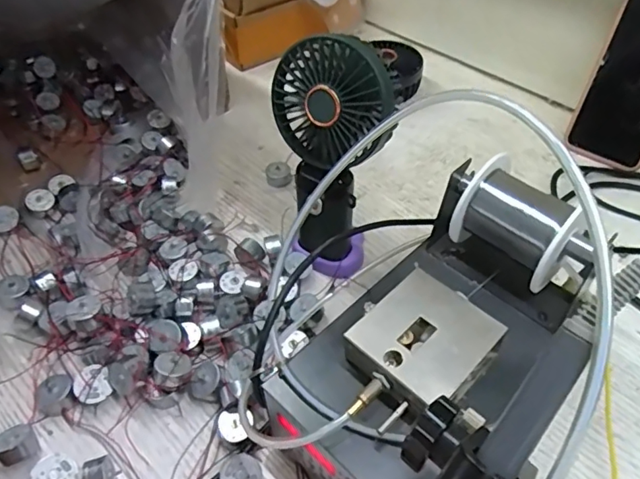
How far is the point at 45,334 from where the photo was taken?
0.393 meters

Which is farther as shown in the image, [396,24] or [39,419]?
[396,24]

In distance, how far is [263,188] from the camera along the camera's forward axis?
50.8 centimetres

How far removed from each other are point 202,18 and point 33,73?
0.803 ft

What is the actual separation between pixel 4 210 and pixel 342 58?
1.053ft

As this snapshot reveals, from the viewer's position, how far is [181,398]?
365 mm

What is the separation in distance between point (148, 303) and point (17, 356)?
0.096m

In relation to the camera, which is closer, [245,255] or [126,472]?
[126,472]

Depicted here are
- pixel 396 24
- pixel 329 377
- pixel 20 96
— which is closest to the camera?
pixel 329 377

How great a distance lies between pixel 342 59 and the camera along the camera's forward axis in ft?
1.085

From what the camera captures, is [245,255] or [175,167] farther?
[175,167]

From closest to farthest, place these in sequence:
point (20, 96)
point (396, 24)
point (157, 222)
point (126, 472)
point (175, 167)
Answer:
point (126, 472) → point (157, 222) → point (175, 167) → point (20, 96) → point (396, 24)

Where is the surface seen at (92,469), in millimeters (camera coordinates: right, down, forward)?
(-132, 134, 319)

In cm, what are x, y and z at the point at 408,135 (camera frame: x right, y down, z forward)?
(9.5, -11.1, 54.6)

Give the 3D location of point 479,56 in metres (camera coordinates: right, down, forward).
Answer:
(0.196, -0.224, 0.620)

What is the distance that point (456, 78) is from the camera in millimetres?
622

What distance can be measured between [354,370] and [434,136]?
342 millimetres

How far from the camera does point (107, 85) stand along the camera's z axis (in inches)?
22.74

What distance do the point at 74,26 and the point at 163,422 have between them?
0.458 m

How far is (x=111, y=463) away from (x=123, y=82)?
397 millimetres

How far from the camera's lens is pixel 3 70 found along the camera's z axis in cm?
57.8

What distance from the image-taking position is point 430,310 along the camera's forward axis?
0.292 meters

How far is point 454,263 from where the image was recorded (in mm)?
350
